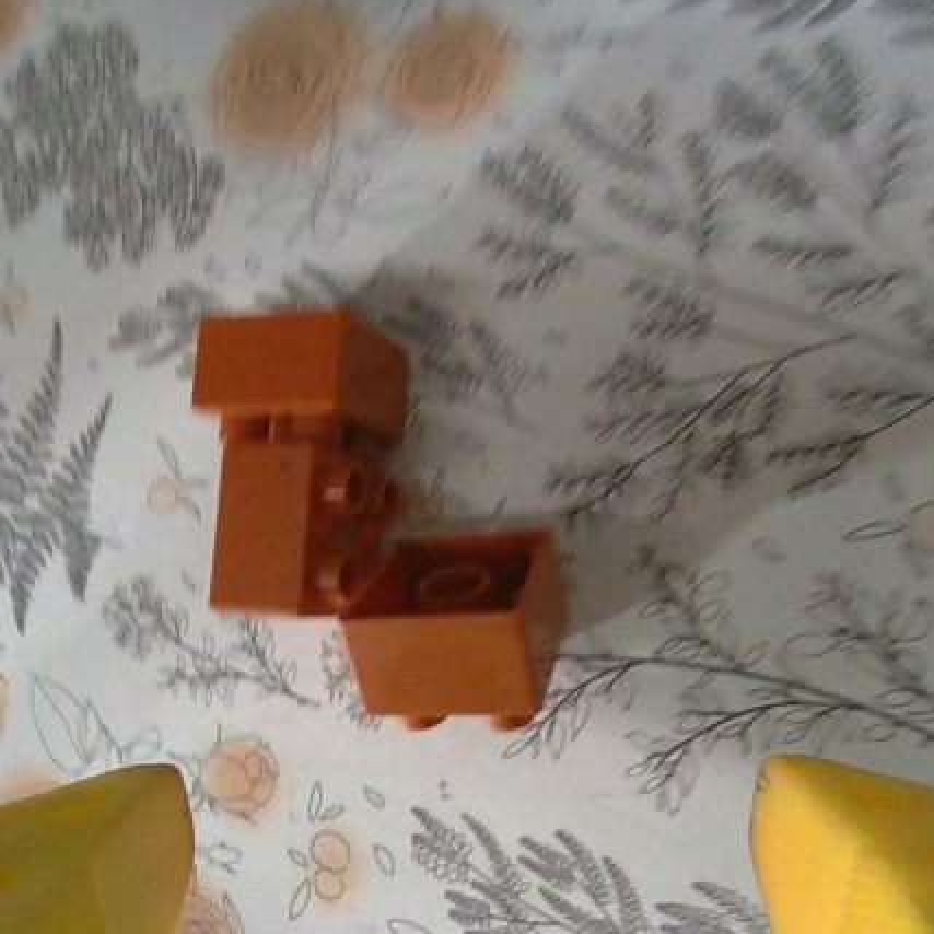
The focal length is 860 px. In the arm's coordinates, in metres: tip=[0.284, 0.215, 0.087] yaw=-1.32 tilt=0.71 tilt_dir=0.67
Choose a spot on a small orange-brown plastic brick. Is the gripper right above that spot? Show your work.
Small orange-brown plastic brick: pixel (458, 626)
Where the gripper would land: (597, 739)
Gap right in the picture ≈ -0.014 m
Gap up in the picture ≈ 0.020 m
Picture right, in the arm's axes = (cos(yaw), sin(yaw)) = (cos(-1.32), sin(-1.32)) = (0.248, -0.969)
Picture up, in the arm's axes = (-sin(yaw), cos(yaw)) = (0.969, 0.248)
Move = gap right × picture right + gap up × picture up = -0.014 × (0.248, -0.969) + 0.020 × (0.969, 0.248) = (0.016, 0.019) m
New position = tip + move = (0.284, 0.215) + (0.016, 0.019) = (0.300, 0.234) m
Distance to move = √(0.016² + 0.019²) = 0.025 m
Lined up (within 0.02 m)? 0.025 ≥ 0.02, so no
